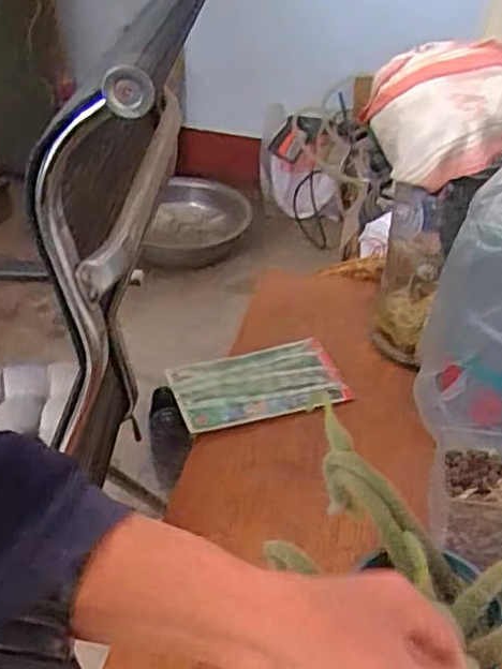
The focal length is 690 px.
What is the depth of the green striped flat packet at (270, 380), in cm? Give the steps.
Endpoints: (176, 404), (336, 369)
True size ≈ 25.9 cm
Apparent size = √((336 - 176)² + (404 - 369)²) = 164 px
Distance from the camera = focal length · true size / apparent size = 690 · 25.9 / 164 = 109.0 cm
